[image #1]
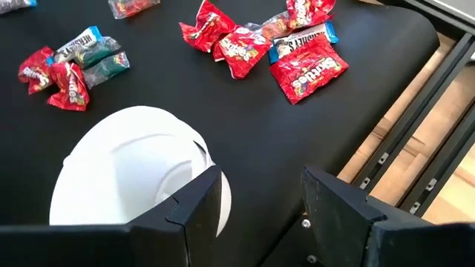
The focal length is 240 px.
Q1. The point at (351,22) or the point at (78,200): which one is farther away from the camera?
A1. The point at (351,22).

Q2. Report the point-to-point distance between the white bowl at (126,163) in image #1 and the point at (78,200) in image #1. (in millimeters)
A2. 56 millimetres.

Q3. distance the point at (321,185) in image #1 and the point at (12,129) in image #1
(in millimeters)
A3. 478 millimetres.

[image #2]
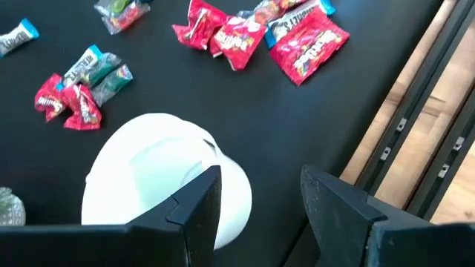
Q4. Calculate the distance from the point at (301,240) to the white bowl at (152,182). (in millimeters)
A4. 185 millimetres.

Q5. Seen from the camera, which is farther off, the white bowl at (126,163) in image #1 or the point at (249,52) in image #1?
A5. The point at (249,52) in image #1.

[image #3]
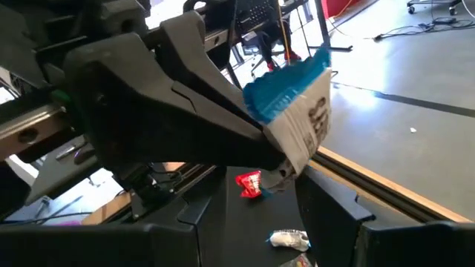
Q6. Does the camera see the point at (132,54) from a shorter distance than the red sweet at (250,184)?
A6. Yep.

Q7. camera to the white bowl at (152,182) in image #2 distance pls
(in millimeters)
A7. 286 millimetres.

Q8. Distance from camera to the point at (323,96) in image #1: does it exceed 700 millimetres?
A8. Nope.

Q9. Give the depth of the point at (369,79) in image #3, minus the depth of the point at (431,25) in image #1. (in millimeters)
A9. 1991 millimetres.

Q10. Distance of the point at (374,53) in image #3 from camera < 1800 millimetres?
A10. Nope.

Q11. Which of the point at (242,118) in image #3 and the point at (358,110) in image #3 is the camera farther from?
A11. The point at (358,110) in image #3.

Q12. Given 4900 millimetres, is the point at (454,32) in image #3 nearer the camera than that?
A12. Yep.

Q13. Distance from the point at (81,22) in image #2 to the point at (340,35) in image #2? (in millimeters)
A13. 431 millimetres.

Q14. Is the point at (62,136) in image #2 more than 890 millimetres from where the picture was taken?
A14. Nope.

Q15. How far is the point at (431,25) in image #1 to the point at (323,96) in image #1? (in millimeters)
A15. 164 millimetres.

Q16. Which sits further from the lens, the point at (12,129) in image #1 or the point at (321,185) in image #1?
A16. The point at (12,129) in image #1.

